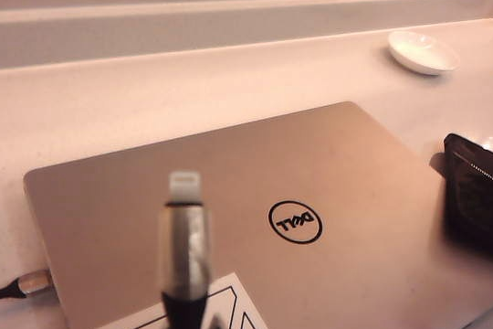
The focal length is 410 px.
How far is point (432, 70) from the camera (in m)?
0.55
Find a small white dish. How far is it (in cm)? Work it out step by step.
Pixel: (424, 50)
Edge pixels: (388, 36), (453, 69)
Size in the image = sqrt((453 - 388)^2 + (69 - 36)^2) = 73 px
Physical size: about 9.8 cm
Distance from the camera = focal length * physical size / size in the image = 410 * 9.8 / 73 = 55.0 cm
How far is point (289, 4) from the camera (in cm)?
53.0
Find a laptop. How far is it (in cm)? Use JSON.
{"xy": [245, 239], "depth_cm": 28.2}
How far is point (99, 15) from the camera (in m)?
0.42
